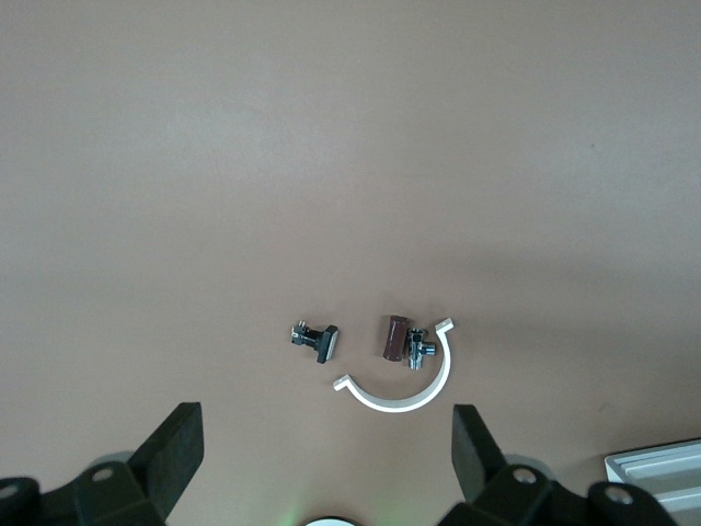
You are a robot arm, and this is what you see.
the depth at the white curved strip seen at (400, 406)? [metres] Answer in JSON.
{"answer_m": 0.633}
Please give distance of point (35, 153) from the white curved strip seen at (400, 406). [metres] Answer in JSON.
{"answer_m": 0.650}
From the viewpoint of this shot, is point (314, 140) under 0.9 m away? Answer in JSON.
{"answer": true}
what depth is point (35, 153) at
[metres] Answer in JSON.
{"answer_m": 0.612}
distance point (314, 140) and point (618, 178)
[metres] Answer in JSON.
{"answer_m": 0.419}
